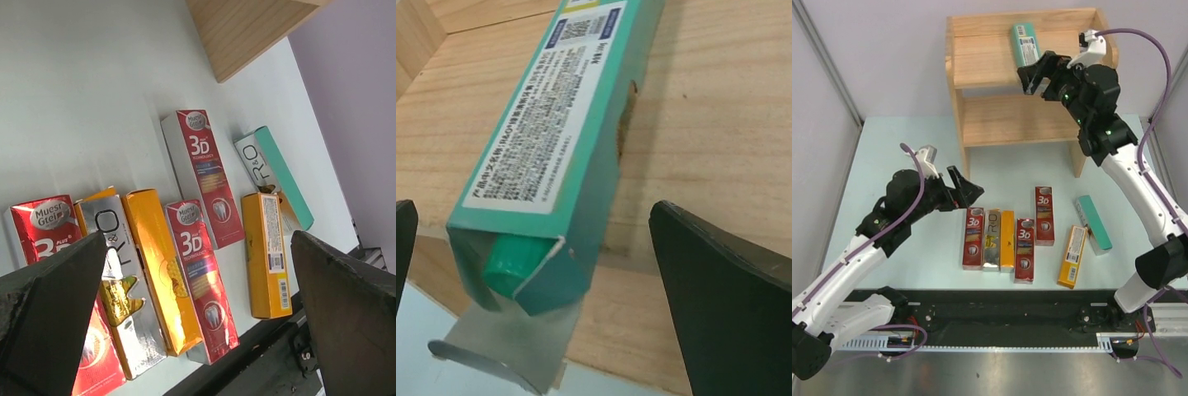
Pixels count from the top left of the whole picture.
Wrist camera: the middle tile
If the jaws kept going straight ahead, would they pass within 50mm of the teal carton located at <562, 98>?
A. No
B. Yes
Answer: B. Yes
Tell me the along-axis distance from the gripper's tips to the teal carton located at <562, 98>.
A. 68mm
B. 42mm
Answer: B. 42mm
